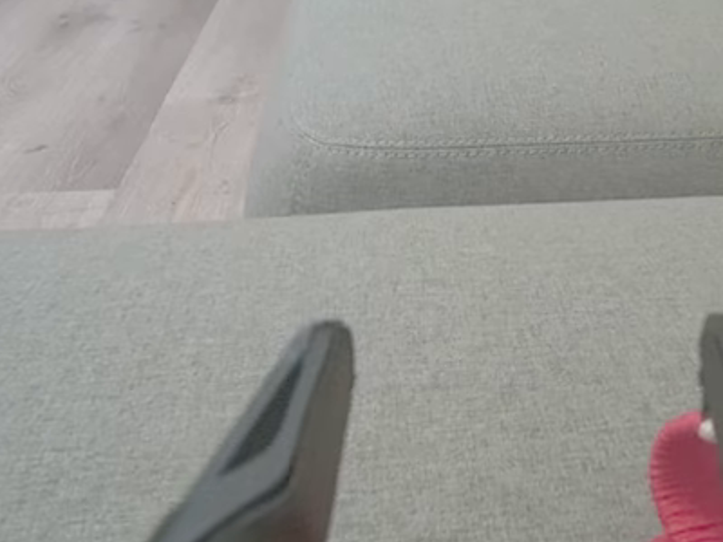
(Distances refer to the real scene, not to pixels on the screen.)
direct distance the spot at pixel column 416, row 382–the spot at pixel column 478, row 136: 309 mm
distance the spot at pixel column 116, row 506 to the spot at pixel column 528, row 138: 383 mm
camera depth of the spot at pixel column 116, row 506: 256 mm
